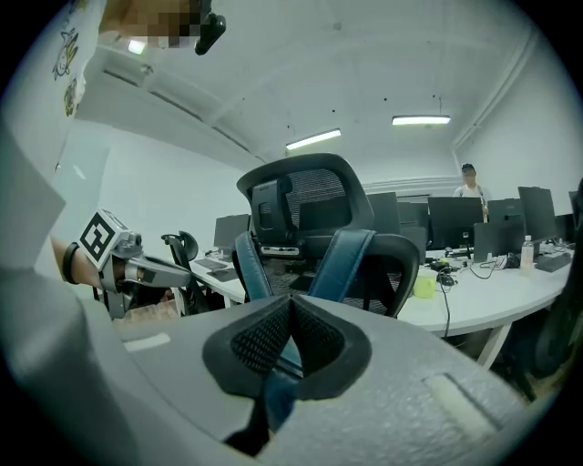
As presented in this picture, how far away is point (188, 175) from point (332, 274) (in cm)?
268.7

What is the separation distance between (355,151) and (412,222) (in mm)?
2792

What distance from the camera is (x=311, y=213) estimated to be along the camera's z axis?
0.889 ft

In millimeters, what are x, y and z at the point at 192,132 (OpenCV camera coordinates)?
(-1880, -1849, 1936)

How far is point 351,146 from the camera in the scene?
112.30 inches

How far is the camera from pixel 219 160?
246.1 cm

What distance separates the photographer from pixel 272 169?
254 mm

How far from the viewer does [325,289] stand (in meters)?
0.217

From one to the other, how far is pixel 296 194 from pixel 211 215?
8.335 feet

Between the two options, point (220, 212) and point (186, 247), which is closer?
point (186, 247)

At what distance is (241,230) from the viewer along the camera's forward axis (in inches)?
45.77

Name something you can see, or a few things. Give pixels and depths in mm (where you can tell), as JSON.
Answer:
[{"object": "person", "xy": [469, 186]}, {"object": "chair", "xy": [320, 228], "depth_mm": 270}]

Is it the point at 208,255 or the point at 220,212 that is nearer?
the point at 208,255

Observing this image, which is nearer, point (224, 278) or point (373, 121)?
point (224, 278)

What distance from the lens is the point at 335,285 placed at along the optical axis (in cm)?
21.1

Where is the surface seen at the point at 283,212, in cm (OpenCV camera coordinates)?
(-1.5, -3.1, 24.4)

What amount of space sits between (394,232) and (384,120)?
2.987 meters

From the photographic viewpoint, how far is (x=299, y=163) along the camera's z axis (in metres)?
0.232
